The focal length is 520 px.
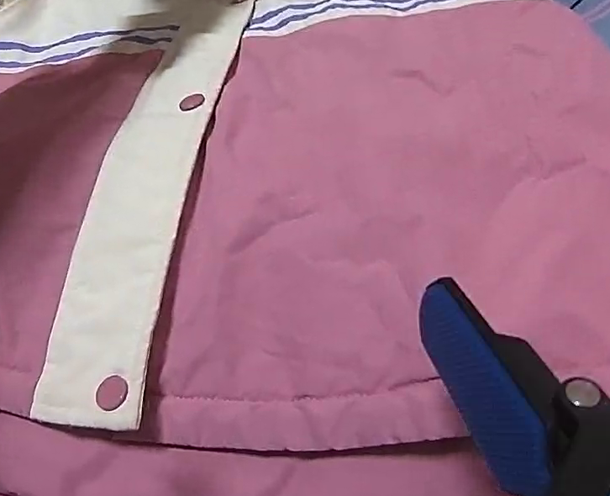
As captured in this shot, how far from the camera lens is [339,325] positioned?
188mm

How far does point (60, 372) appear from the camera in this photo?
7.78 inches

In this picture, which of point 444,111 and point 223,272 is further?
point 444,111

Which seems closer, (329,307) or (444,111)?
(329,307)

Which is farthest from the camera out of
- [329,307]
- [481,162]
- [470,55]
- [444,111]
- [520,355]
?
[470,55]

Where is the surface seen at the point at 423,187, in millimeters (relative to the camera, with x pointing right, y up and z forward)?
(50, 24, 212)

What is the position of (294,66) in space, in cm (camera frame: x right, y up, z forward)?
(-0.5, 10.4, 28.6)

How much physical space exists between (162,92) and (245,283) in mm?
151

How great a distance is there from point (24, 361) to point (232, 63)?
21.4cm

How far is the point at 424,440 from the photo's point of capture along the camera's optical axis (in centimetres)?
16.0

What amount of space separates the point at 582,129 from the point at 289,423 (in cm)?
18.0

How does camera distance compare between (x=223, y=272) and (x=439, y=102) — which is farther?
(x=439, y=102)

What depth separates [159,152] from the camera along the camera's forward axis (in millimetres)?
253

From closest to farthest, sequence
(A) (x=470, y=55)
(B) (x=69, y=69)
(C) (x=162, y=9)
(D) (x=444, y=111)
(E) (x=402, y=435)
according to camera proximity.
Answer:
(E) (x=402, y=435), (D) (x=444, y=111), (A) (x=470, y=55), (B) (x=69, y=69), (C) (x=162, y=9)

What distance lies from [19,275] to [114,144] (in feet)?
0.29

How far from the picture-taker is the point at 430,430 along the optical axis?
0.522 ft

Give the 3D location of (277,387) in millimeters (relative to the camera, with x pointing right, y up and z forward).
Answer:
(-8, -51, 185)

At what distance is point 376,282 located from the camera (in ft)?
0.63

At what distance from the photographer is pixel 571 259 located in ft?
0.58

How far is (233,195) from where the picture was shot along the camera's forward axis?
22.9 centimetres

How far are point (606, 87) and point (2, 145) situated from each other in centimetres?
34.9

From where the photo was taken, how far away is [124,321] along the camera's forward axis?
0.667ft

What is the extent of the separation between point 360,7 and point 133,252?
0.756ft
